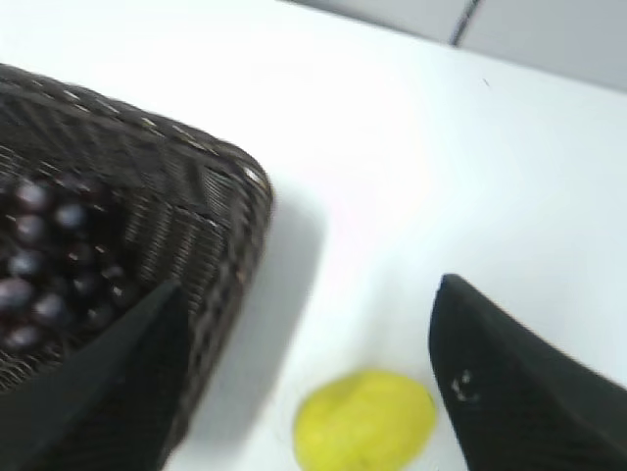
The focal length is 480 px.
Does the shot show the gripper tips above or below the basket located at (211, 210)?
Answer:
below
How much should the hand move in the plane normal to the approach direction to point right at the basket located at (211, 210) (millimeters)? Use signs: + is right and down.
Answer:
(-63, 54)
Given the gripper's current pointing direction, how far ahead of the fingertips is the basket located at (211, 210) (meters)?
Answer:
0.194
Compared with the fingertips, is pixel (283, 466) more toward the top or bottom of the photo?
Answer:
bottom
